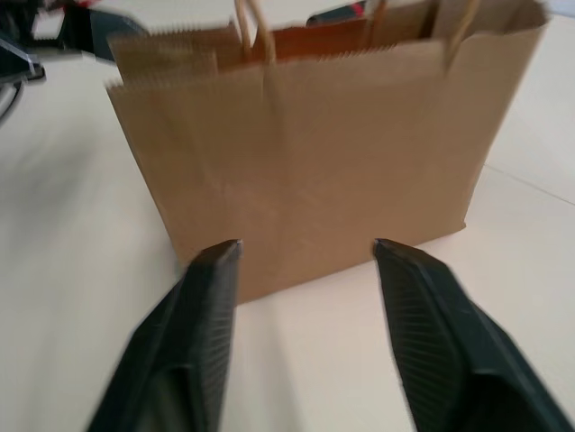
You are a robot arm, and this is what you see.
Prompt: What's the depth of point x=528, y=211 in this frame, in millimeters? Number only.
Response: 258

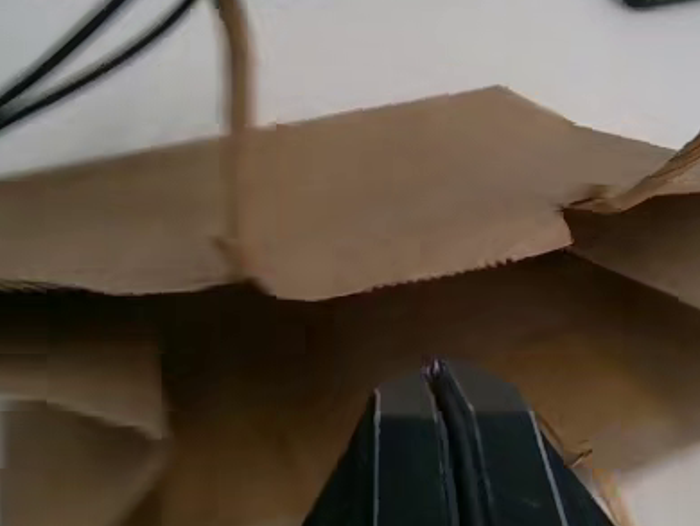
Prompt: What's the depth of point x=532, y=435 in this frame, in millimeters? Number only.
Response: 70

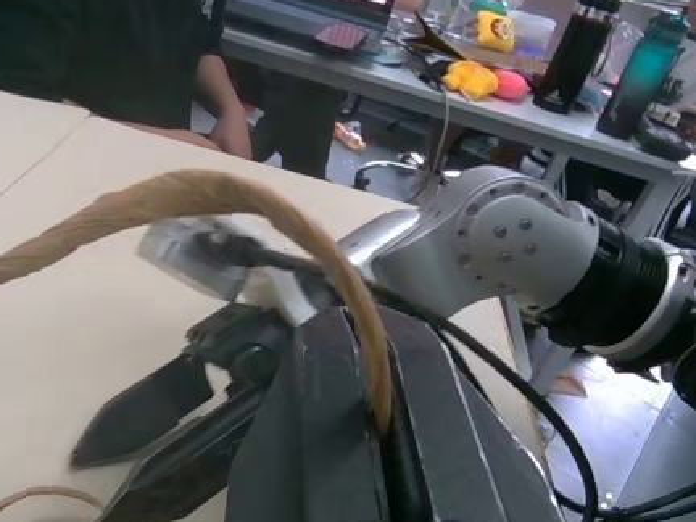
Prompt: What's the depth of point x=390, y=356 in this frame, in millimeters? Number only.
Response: 73

